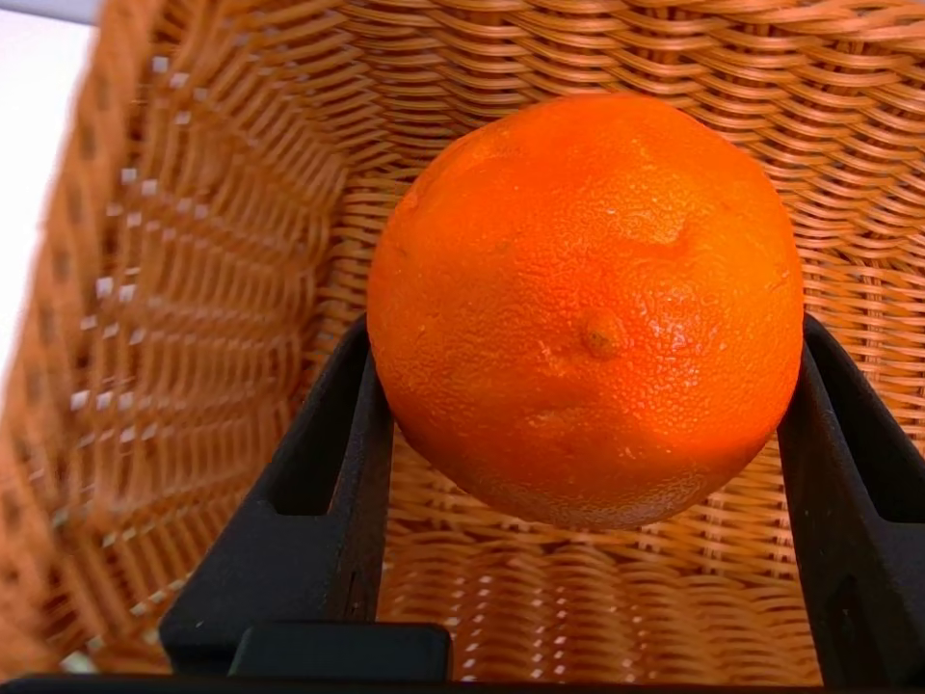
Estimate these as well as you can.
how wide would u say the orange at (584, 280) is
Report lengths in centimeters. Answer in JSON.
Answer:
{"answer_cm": 6.5}
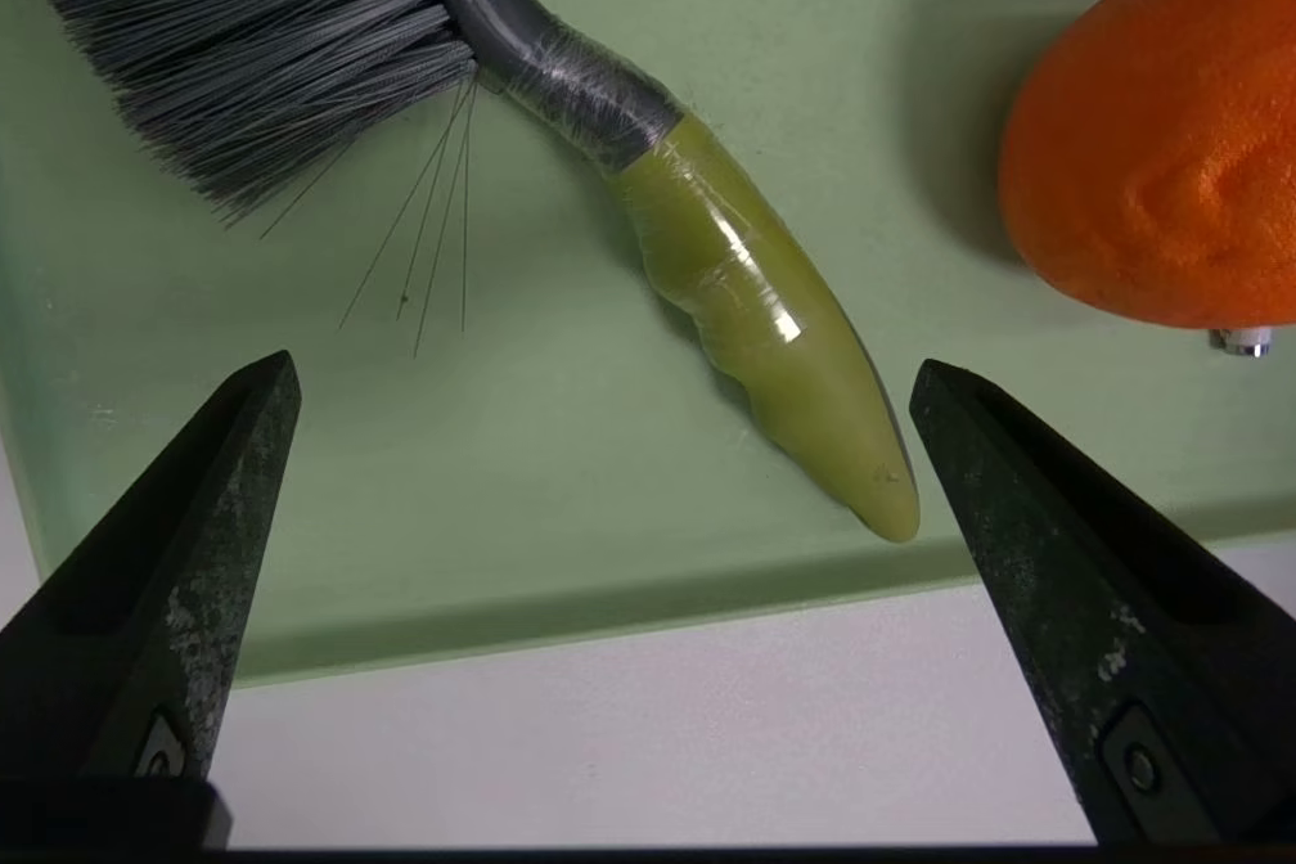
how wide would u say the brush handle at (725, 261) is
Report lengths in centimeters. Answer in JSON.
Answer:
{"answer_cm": 2.7}
